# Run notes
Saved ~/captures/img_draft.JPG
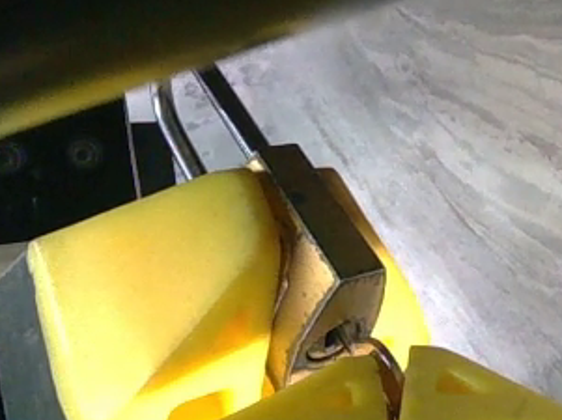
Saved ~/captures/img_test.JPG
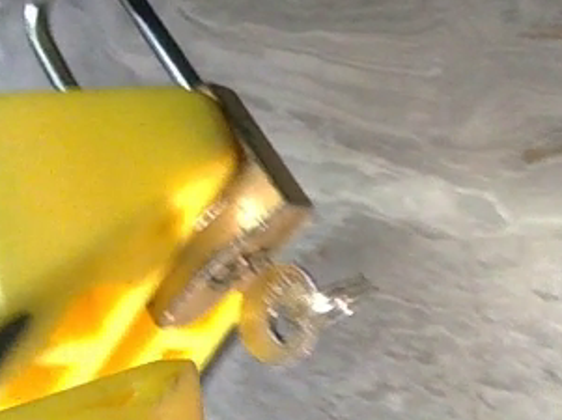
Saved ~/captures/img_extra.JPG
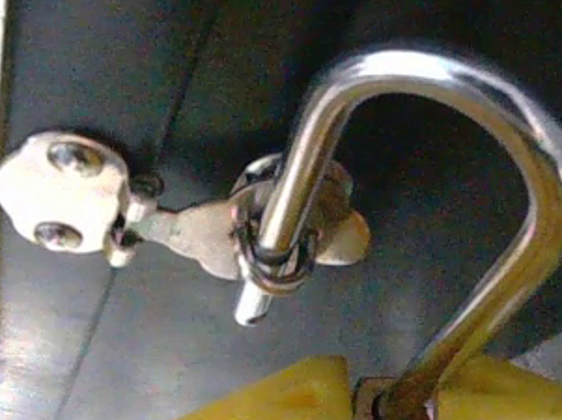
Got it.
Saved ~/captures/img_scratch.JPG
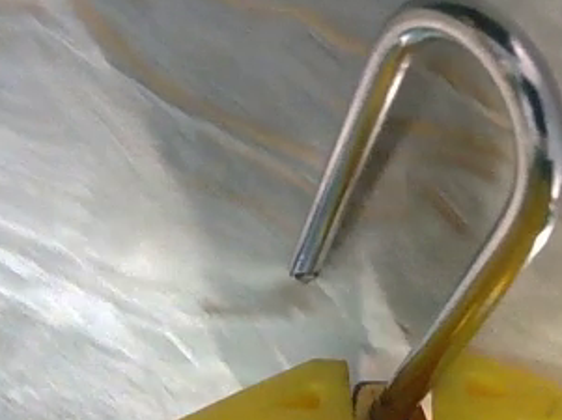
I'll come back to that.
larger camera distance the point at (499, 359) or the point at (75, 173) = point at (75, 173)
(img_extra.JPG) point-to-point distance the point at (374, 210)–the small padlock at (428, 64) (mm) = 33
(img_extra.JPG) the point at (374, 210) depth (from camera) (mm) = 84
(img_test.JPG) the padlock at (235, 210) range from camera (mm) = 109
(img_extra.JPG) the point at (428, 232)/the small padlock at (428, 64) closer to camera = small padlock at (428, 64)
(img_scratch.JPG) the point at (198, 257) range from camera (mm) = 112
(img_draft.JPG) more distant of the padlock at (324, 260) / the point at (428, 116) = point at (428, 116)
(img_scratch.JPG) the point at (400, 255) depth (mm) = 91
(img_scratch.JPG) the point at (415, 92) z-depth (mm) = 79
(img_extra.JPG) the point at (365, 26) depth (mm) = 59
